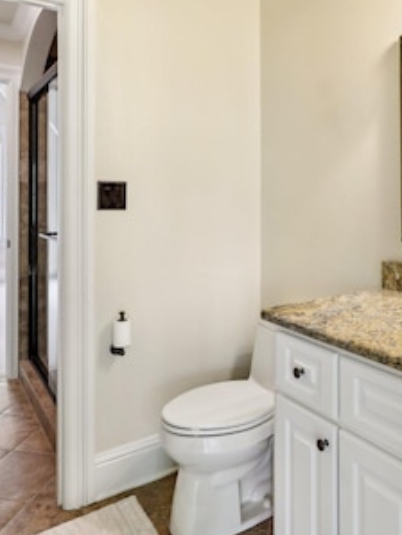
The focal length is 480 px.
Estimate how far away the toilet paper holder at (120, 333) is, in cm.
204.5
